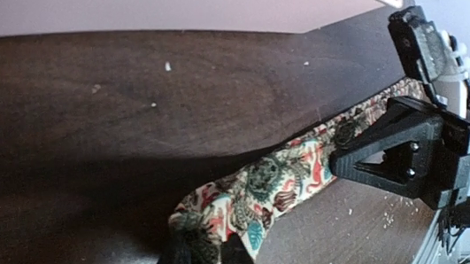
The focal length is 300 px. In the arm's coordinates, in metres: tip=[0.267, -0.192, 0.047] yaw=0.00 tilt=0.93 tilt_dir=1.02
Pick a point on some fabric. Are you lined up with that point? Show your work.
Fabric: pixel (242, 204)
Where the gripper would land if lowered straight down: (201, 244)
Error right in the picture ≈ 0.030 m
Error up in the picture ≈ 0.013 m
Picture right, in the arm's axes = (cos(yaw), sin(yaw)) = (cos(0.00), sin(0.00)) = (1.000, 0.000)
Picture up, in the arm's axes = (-sin(yaw), cos(yaw)) = (0.000, 1.000)
Move = error right × picture right + error up × picture up = 0.030 × (1.000, 0.000) + 0.013 × (0.000, 1.000) = (0.030, 0.013) m
Goal = tip + move = (0.267, -0.192) + (0.030, 0.013) = (0.297, -0.179) m
Length of the move = √(0.030² + 0.013²) = 0.033 m
Lined up (within 0.02 m)? 0.033 ≥ 0.02, so no
